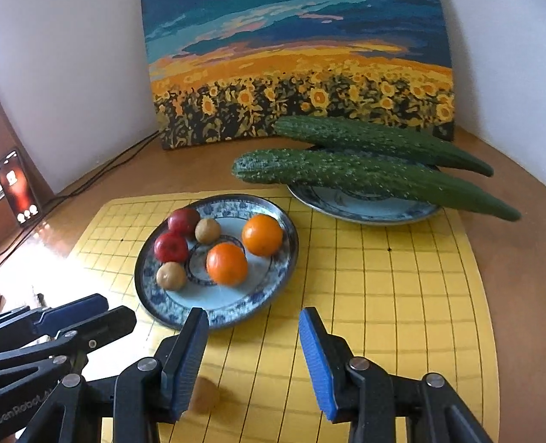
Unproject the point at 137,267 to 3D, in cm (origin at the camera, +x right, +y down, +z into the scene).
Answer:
(-12.4, 4.1, 21.6)

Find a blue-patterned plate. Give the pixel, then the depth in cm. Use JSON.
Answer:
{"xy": [255, 306], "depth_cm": 17.9}

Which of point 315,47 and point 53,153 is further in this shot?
point 53,153

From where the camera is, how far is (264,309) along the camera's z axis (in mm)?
189

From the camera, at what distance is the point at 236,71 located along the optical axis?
354 mm

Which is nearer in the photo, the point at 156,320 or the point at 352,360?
the point at 352,360

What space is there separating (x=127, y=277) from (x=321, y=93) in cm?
34.8

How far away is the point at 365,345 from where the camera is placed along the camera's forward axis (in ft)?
0.52

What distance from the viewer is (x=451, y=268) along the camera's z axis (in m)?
0.18

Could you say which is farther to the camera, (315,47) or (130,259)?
(315,47)

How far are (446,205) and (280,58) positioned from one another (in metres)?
0.30

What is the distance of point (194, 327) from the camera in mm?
96

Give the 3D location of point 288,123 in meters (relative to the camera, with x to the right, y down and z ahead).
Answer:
(0.021, -0.125, 0.316)

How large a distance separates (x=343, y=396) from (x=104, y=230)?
0.34 m

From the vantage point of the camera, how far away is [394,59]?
30.3 cm

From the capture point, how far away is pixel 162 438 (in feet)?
0.39

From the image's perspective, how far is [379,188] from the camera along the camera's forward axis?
0.21 m

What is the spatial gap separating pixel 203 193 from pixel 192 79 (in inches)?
8.39

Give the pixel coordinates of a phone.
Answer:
[18, 186]
